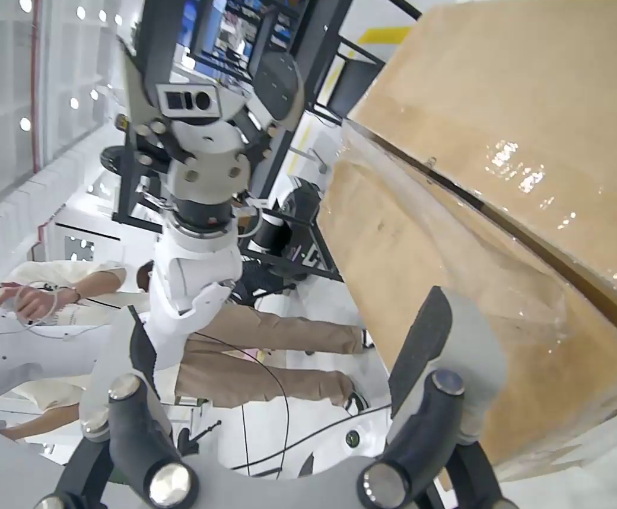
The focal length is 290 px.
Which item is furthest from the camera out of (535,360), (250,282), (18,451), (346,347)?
(250,282)

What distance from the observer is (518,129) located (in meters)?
0.165

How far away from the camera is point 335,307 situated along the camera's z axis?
4.883 ft

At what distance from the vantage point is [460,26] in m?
0.228

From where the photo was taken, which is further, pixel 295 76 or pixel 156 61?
pixel 156 61

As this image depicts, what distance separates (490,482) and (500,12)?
27.1cm

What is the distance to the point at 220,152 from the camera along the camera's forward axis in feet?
0.742

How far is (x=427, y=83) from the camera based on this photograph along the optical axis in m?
0.245

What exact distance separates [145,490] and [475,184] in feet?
0.669

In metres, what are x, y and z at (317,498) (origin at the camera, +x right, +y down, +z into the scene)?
(0.002, 0.048, 0.052)

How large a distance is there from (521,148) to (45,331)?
0.608m

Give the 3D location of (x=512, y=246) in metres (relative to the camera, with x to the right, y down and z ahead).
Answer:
(0.105, -0.004, 0.152)

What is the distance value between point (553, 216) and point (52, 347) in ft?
1.967

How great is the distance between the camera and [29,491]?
260mm

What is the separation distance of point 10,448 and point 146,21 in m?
0.696

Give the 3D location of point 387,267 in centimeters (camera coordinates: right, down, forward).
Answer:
(6.2, 1.2, 23.7)

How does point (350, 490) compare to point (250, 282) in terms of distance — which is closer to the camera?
point (350, 490)

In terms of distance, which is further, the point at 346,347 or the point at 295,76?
the point at 346,347

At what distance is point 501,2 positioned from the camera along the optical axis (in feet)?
0.646

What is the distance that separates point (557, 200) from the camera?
138mm

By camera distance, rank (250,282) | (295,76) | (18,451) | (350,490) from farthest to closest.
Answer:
(250,282) > (18,451) > (295,76) > (350,490)

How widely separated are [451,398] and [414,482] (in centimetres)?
2.1

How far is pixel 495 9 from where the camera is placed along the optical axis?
0.201 meters
